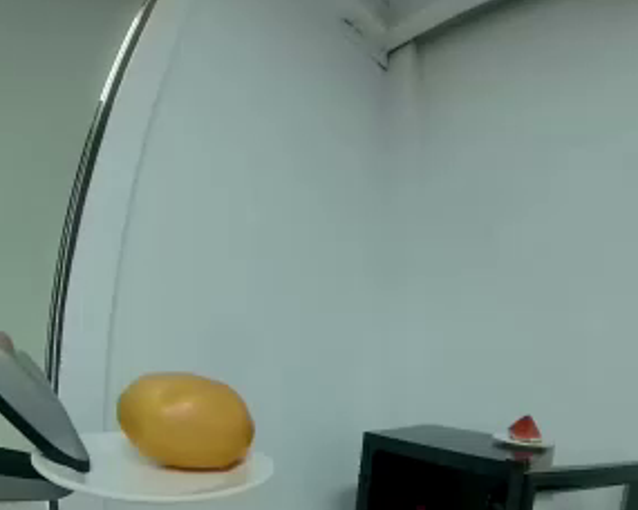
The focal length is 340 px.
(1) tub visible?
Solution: no
